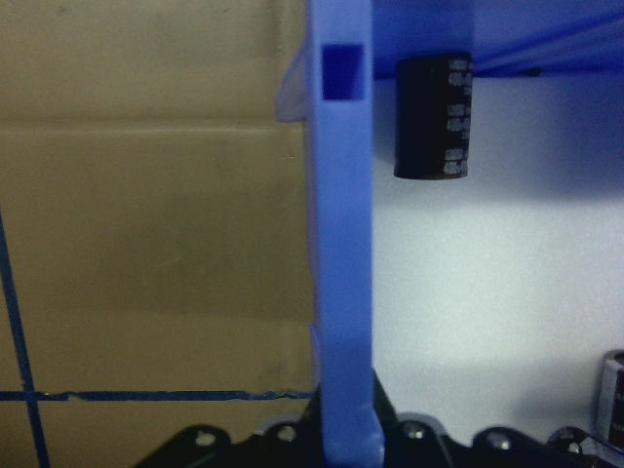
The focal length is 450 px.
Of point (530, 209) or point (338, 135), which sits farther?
point (530, 209)

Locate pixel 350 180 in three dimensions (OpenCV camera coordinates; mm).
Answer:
(7, -11, 93)

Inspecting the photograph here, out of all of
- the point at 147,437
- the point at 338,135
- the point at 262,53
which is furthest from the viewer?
the point at 147,437

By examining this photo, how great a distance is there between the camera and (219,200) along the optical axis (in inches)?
14.26

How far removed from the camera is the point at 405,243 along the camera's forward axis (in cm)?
36.8

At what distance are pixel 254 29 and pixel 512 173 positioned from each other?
22.5cm

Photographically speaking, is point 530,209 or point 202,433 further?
point 530,209

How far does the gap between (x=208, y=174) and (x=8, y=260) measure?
0.606ft

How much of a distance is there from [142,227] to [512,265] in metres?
0.30

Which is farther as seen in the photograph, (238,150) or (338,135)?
(238,150)

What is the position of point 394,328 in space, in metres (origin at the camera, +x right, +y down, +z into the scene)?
(0.067, 0.081, 0.386)

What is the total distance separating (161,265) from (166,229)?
0.03 m

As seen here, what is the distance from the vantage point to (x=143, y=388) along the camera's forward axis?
1.318 ft

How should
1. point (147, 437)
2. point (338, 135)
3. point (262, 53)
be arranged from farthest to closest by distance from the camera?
point (147, 437) > point (262, 53) > point (338, 135)

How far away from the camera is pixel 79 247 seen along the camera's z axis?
0.37 meters

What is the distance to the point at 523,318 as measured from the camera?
1.262 feet

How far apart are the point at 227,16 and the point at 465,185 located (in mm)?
221

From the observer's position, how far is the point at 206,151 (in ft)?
1.16

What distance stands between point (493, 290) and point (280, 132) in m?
0.22

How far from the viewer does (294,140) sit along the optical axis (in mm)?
351

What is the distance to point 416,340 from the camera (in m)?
0.39

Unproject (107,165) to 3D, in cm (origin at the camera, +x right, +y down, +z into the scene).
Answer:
(-16.4, -5.4, 35.5)

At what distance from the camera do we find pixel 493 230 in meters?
0.37
